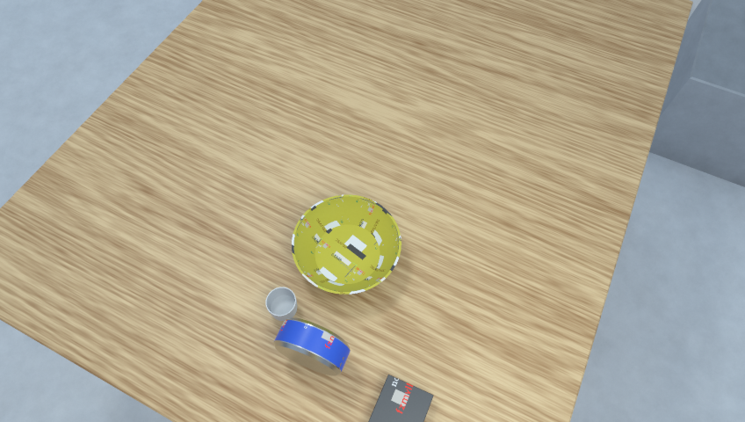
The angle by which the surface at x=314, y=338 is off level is 9°.
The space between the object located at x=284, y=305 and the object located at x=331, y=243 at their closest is 1 inch.
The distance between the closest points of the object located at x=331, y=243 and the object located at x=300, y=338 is 2 inches.
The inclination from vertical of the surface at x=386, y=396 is 90°.
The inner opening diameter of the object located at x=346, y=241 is 5 inches.
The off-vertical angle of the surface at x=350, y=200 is 29°.
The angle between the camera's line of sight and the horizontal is 61°.
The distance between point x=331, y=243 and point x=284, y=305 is 4 inches.
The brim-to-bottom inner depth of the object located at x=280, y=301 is 1 inch.
